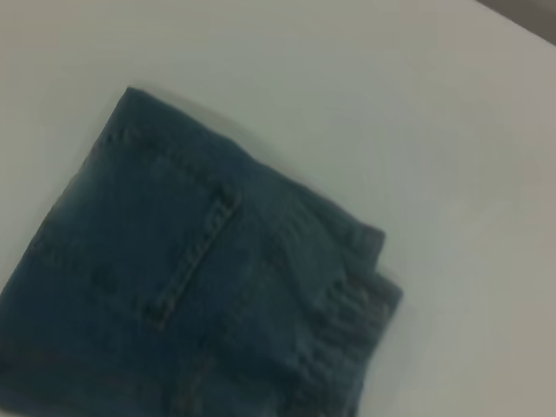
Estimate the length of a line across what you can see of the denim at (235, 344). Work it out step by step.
Real span ~ 28.2 cm
Edges: (39, 228), (355, 416)
Apparent span = sqrt((355 - 39)**2 + (416 - 228)**2) = 368 px
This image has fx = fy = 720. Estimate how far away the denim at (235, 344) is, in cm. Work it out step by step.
Distance from the camera = focal length * real span / apparent span = 720 * 28.2 / 368 = 55.2 cm
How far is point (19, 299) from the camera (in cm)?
54.9
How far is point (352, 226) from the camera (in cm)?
57.0
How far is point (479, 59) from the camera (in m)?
0.600
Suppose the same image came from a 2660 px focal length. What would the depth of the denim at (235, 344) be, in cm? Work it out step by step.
Distance from the camera = focal length * real span / apparent span = 2660 * 28.2 / 368 = 203.8 cm
